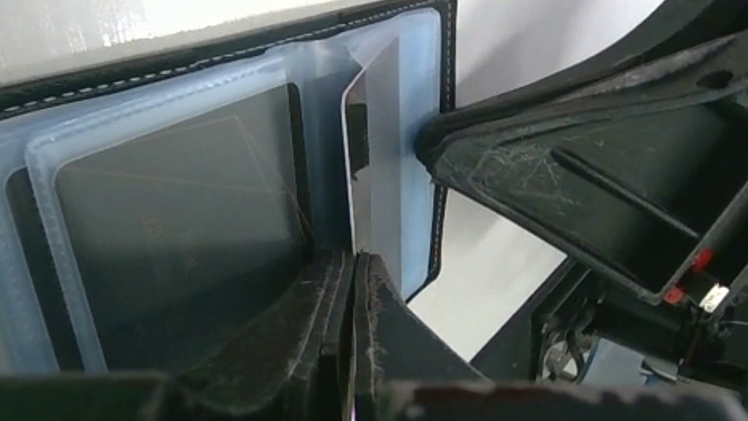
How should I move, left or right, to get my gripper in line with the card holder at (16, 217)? Left.
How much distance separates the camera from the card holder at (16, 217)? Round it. 10 centimetres.
